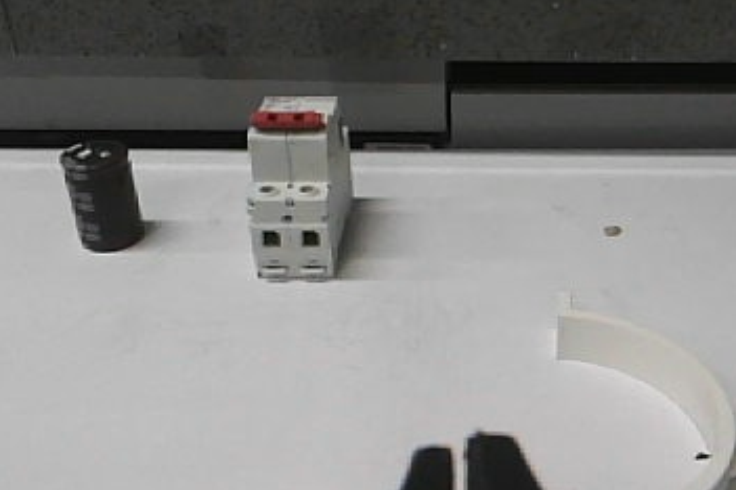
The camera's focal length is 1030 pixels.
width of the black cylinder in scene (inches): 1.1
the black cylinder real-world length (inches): 2.1
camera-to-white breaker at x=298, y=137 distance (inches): 17.7
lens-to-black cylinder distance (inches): 18.6
